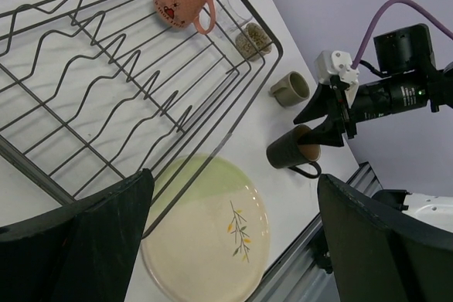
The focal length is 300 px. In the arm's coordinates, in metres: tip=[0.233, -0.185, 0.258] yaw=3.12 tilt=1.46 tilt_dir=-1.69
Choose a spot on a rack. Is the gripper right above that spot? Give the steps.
Rack: at (112, 93)
Spot straight below the gripper: (85, 249)
Gap right in the picture ~ -0.020 m (measured parallel to the ground, though from here the point appears right of the landing spot)
Gap up in the picture ~ 0.192 m
Picture right, in the arm's axes = (cos(yaw), sin(yaw)) = (cos(3.12), sin(3.12)) = (-1.000, 0.022)
Picture up, in the arm's axes = (-sin(yaw), cos(yaw)) = (-0.022, -1.000)
Move = gap right * picture right + gap up * picture up = -0.020 * (-1.000, 0.022) + 0.192 * (-0.022, -1.000) = (0.016, -0.192) m
Target = tip + move = (0.233, -0.185) + (0.016, -0.192) = (0.249, -0.377) m
Distance to move = sqrt(0.016**2 + (-0.192)**2) = 0.193 m
Lined up (within 0.02 m)? 0.193 >= 0.02, so no
